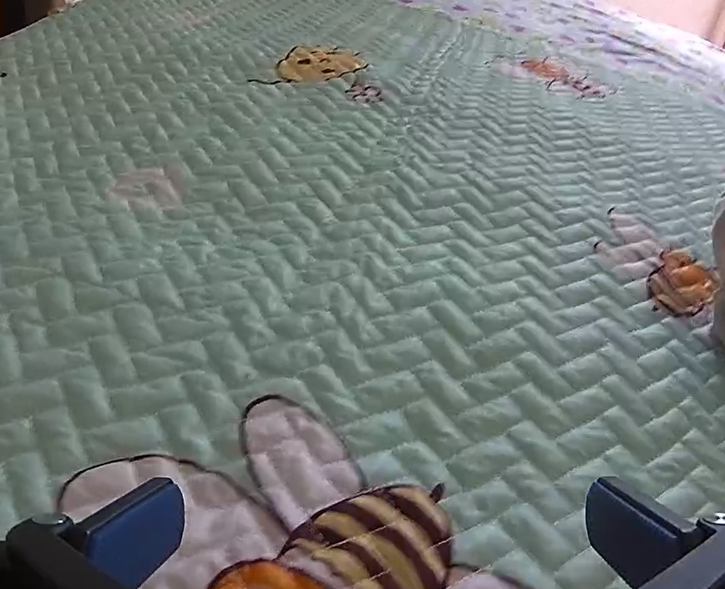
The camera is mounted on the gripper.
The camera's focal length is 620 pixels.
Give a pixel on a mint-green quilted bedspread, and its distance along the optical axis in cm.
229,256, 30 cm

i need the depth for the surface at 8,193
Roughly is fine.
about 31 cm

